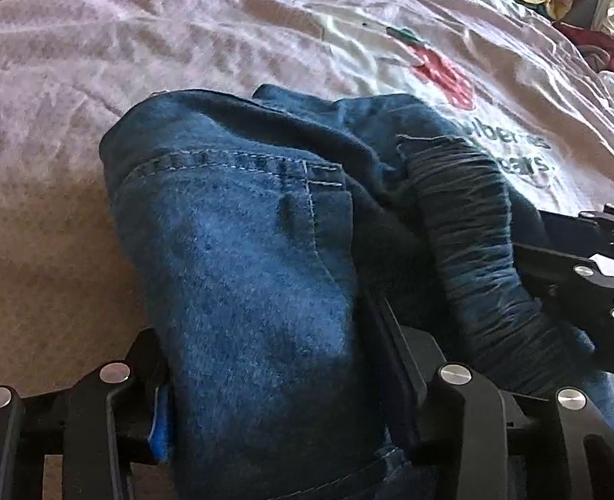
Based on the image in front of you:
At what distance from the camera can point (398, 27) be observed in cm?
33.4

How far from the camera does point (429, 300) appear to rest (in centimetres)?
12.9

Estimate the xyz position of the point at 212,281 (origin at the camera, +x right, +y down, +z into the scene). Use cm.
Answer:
(-2.2, 0.8, 9.3)

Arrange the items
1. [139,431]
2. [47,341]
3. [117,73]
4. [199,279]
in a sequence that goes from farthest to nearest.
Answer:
[117,73]
[47,341]
[199,279]
[139,431]

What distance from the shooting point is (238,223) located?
0.348 ft

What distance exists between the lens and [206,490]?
0.076m

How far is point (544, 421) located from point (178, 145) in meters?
0.117

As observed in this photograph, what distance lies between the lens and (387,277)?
0.425ft

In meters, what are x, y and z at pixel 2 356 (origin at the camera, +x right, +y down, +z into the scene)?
(-0.105, 0.042, 0.112)

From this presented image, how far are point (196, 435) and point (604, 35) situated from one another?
1963mm

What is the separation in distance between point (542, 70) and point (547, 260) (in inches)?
14.13

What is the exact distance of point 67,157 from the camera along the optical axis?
6.18 inches

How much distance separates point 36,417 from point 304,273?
0.246 feet

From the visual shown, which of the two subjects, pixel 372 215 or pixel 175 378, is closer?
pixel 175 378

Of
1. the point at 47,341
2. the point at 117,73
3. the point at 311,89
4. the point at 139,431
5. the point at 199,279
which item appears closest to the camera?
the point at 139,431

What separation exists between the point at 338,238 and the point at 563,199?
0.834ft

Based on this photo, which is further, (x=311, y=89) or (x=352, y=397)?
(x=311, y=89)

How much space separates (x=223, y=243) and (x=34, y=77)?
166 millimetres

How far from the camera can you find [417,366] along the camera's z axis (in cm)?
8.6

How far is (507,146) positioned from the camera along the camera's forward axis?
0.287 m

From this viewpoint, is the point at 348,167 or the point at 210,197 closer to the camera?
the point at 210,197

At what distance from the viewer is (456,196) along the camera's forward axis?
133mm

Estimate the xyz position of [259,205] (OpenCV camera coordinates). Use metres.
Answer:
(-0.013, -0.012, 0.112)
